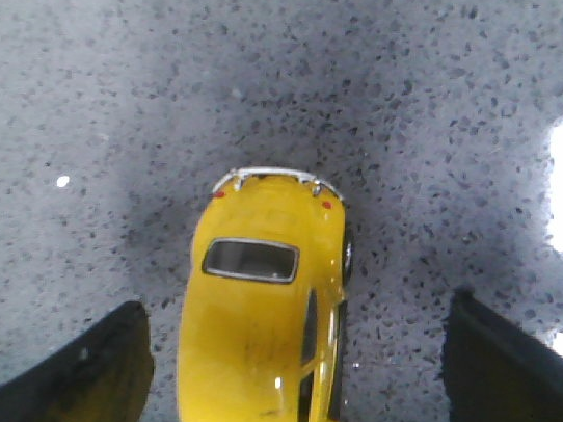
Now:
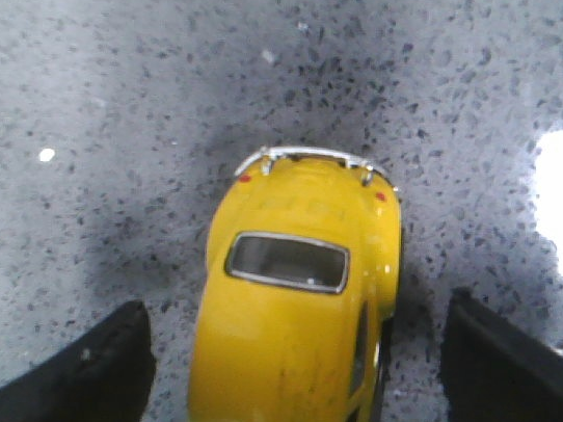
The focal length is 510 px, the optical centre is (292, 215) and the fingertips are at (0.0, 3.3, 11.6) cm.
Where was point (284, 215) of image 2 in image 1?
[249, 223]
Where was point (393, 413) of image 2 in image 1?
[353, 382]
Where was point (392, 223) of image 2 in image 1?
[336, 226]
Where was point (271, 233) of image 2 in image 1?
[239, 238]
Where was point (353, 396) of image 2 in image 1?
[307, 364]
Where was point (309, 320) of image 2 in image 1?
[267, 305]
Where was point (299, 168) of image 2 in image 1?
[263, 184]
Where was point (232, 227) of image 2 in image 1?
[209, 234]
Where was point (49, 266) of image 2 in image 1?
[68, 274]
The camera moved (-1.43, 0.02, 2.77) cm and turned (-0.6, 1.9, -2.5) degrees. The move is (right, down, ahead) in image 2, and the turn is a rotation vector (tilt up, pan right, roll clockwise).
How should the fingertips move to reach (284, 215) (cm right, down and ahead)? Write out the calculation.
Match in image 1: (249, 223)
Lens distortion: small
Without the rotation = (249, 223) rotated by (0.6, -1.9, 2.5) degrees = (232, 215)
Disparity in x = 232 − 284 = -52 px
Pixels from centre = 232 − 292 = -60 px
Depth = (focal length × move right − pixels from centre × move ahead) ÷ disparity = (510 × (-1.43) − (-60) × 2.77) ÷ (-52) = (-729.3 − (-166.2)) ÷ (-52) = -563.1 ÷ (-52) = 10.8 cm
Right of the camera = (x − centre x) × depth ÷ focal length = (284 − 292) × 10.8 ÷ 510 = -0.2 cm
Down from the camera = (y − centre y) × depth ÷ focal length = (215 − 215) × 10.8 ÷ 510 = 0.0 cm
Offset = (right, down, depth) − fingertips = (-0.2, 0.0, 10.8) − (0.0, 3.3, 11.6) = (-0.2, -3.3, -0.8) cm
Is that point where the fingertips would close? no
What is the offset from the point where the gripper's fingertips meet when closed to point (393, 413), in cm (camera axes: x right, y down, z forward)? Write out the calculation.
Match in image 1: (353, 382)
Lens distortion: small
Without the rotation = (353, 382) rotated by (0.6, -1.9, 2.5) degrees = (329, 378)
Disparity in x = 329 − 393 = -64 px
Pixels from centre = 329 − 292 = 37 px
Depth = (focal length × move right − pixels from centre × move ahead) ÷ disparity = (510 × (-1.43) − 37 × 2.77) ÷ (-64) = (-729.3 − 102.49) ÷ (-64) = -831.79 ÷ (-64) = 13.0 cm
Right of the camera = (x − centre x) × depth ÷ focal length = (393 − 292) × 13.0 ÷ 510 = 2.6 cm
Down from the camera = (y − centre y) × depth ÷ focal length = (413 − 215) × 13.0 ÷ 510 = 5.0 cm
Offset = (right, down, depth) − fingertips = (2.6, 5.0, 13.0) − (0.0, 3.3, 11.6) = (2.6, 1.7, 1.4) cm
Is that point where the fingertips would close? no
